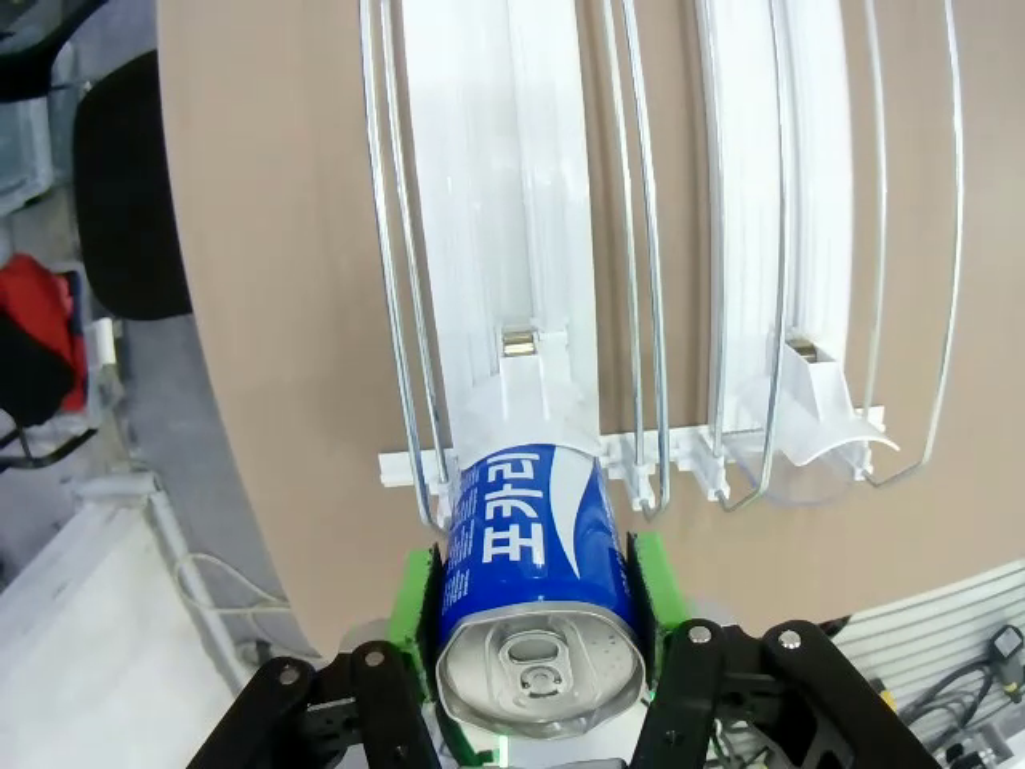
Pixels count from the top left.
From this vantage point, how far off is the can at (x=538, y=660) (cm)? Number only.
11.3
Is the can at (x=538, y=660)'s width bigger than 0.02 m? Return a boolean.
true
